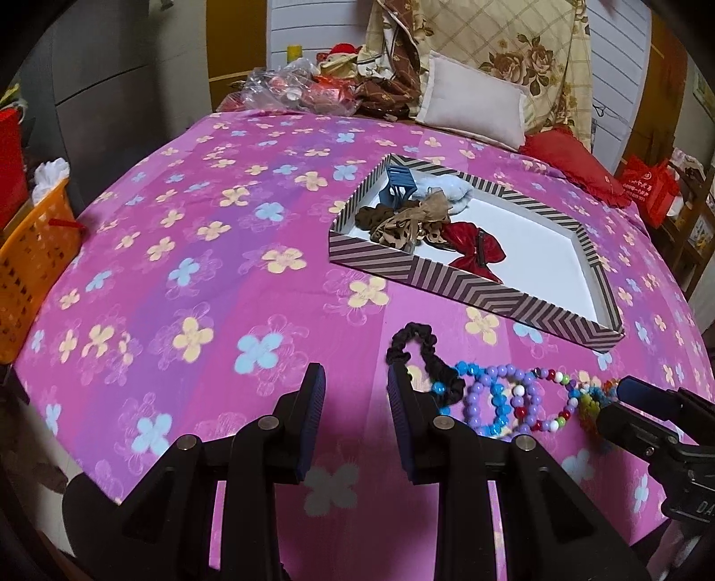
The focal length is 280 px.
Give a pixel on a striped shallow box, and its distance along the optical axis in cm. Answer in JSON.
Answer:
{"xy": [469, 288], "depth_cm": 22.5}

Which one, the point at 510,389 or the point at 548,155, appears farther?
the point at 548,155

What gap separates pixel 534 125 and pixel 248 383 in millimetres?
1227

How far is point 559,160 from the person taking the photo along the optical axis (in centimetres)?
59.8

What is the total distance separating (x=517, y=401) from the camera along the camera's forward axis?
0.178 metres

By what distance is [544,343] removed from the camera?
8.66 inches

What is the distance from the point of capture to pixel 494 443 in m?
0.070

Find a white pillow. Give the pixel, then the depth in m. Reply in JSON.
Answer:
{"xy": [474, 105], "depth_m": 0.717}

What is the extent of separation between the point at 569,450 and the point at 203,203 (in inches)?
19.96

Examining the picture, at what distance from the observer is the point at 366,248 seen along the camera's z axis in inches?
9.21

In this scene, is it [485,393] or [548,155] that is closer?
[485,393]

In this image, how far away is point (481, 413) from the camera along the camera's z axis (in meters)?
0.178

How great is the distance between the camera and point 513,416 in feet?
0.578

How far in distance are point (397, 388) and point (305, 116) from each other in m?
0.788

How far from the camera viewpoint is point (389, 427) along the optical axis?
0.562ft

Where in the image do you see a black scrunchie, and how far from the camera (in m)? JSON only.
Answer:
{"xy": [416, 353], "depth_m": 0.210}

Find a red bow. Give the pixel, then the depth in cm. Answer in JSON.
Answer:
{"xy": [476, 250], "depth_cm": 26.6}

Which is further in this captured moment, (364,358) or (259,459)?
(364,358)

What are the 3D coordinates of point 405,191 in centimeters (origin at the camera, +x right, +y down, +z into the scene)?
(5.3, -12.3, 29.0)

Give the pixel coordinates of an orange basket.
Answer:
[31, 277]

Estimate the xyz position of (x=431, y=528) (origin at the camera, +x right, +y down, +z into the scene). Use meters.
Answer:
(0.047, 0.145, 0.126)

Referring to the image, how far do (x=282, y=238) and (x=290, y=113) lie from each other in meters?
0.631

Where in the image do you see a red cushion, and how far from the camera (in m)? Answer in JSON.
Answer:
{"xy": [577, 166], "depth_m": 0.568}
